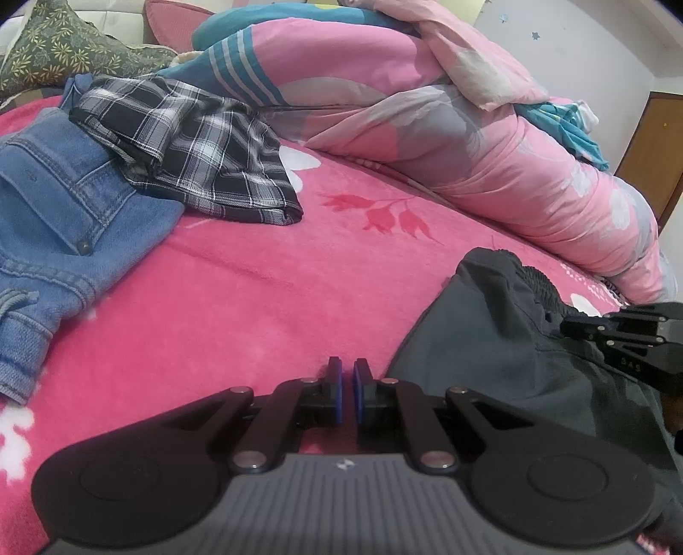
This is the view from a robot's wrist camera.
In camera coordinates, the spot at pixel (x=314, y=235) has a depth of 26 cm.
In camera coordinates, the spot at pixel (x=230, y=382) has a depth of 13 cm.
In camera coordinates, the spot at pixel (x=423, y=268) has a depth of 29 cm.
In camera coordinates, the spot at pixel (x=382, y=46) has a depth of 36 cm.
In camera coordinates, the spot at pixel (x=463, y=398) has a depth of 9 cm.
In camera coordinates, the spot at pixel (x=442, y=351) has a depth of 18 cm.
